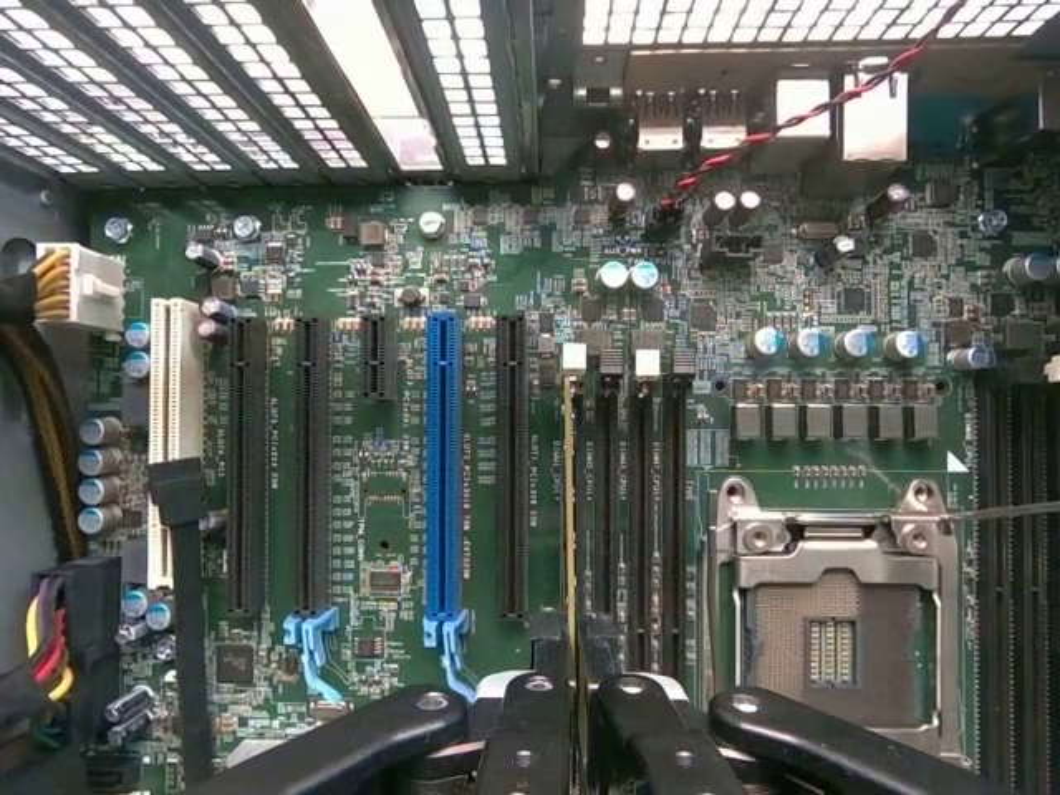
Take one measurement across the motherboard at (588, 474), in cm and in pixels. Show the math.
Actual span ≈ 26.8 cm
Edges: (99, 490), (979, 463)
Span in pixels = sqrt((979 - 99)^2 + (490 - 463)^2) = 880 px
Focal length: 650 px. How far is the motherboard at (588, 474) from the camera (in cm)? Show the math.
Depth = focal length * actual span / span in pixels = 650 * 26.8 / 880 = 19.8 cm
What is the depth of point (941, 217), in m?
0.20
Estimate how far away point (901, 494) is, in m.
0.20
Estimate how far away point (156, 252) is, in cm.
20.5
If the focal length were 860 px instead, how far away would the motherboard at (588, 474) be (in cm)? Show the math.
Depth = focal length * actual span / span in pixels = 860 * 26.8 / 880 = 26.2 cm
